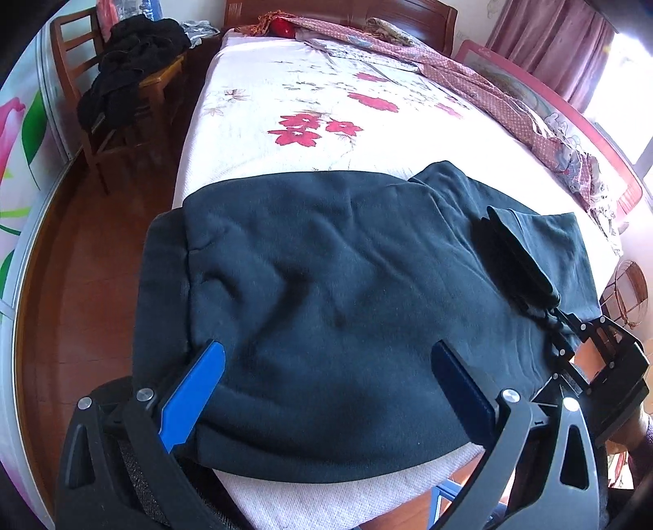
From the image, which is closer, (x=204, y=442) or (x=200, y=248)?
(x=204, y=442)

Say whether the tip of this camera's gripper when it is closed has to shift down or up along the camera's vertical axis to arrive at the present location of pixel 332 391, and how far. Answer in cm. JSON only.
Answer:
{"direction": "down", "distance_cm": 2.3}

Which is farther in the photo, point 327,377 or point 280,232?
point 280,232

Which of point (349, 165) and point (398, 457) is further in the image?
point (349, 165)

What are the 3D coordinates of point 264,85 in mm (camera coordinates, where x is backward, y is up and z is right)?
(-346, 331, -108)

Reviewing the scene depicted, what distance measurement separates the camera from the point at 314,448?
0.095 metres

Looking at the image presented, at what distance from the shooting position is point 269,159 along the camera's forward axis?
22.8cm

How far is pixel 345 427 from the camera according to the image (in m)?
0.103

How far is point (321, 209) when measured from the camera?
0.550 ft

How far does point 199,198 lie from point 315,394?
127 mm

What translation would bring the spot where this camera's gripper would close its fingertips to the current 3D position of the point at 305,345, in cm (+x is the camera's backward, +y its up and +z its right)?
(0.7, -0.2, -1.0)

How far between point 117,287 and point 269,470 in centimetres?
79.8

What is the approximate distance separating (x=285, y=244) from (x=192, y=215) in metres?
0.058

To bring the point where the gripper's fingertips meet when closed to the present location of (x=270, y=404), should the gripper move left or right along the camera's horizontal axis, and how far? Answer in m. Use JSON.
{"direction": "left", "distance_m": 0.025}

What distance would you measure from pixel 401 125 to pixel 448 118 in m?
0.240

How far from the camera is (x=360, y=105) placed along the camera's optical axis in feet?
1.187

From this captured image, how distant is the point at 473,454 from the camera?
4.54 inches

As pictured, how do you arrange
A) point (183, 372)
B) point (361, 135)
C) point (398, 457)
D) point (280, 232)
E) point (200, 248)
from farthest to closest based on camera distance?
point (361, 135) > point (280, 232) > point (200, 248) > point (398, 457) > point (183, 372)

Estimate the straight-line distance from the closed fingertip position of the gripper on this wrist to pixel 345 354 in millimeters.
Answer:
14

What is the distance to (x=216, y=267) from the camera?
12.5cm

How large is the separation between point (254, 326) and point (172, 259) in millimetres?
59

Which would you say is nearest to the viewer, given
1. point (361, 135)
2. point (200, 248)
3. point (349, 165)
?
point (200, 248)

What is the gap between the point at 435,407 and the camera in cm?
11.7

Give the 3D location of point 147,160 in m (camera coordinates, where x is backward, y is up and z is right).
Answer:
(-0.831, 0.500, -0.793)

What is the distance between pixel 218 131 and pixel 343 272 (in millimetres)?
230

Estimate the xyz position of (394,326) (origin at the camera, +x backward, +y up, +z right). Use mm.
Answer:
(-140, -31, 40)

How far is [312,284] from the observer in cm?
14.1
